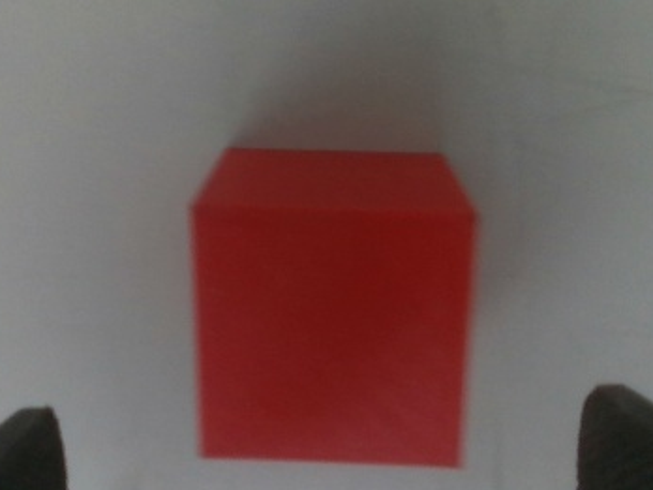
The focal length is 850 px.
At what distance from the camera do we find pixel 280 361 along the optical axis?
0.144m

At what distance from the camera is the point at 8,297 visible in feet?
0.640

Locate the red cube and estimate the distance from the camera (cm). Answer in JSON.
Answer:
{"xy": [334, 306], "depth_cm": 14.1}

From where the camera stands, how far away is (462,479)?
20.6 centimetres

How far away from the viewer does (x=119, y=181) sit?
0.187 m

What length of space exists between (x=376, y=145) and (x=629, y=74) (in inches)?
2.18

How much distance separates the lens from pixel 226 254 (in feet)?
0.456

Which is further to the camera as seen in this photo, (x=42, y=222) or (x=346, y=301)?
(x=42, y=222)

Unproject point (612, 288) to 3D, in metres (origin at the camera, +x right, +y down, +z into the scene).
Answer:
(0.064, 0.010, 0.192)

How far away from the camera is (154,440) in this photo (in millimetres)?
205

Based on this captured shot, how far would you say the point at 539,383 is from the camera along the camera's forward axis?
0.198 m

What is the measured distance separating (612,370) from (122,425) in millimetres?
116

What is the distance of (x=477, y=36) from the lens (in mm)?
180

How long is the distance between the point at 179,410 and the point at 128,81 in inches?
3.06

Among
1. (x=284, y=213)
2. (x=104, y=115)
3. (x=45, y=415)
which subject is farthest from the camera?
(x=104, y=115)

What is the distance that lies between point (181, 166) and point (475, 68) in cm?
6.7

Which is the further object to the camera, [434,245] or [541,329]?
[541,329]

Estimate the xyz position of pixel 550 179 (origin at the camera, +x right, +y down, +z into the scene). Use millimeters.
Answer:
(49, -14, 188)
